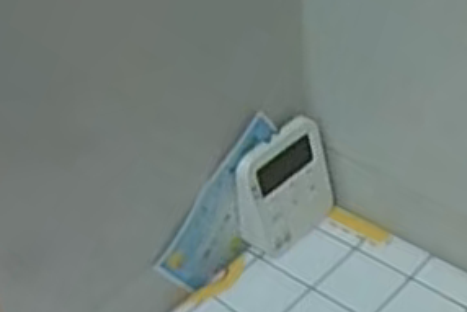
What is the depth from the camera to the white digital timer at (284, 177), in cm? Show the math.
Edge pixels: (287, 122), (286, 250)
Real span across the line of sight ≈ 8.8 cm
Span in pixels = √((287 - 286)² + (250 - 122)²) = 128 px
Focal length ≈ 960 px
Distance from the camera = focal length × real span / span in pixels = 960 × 8.8 / 128 = 66.0 cm
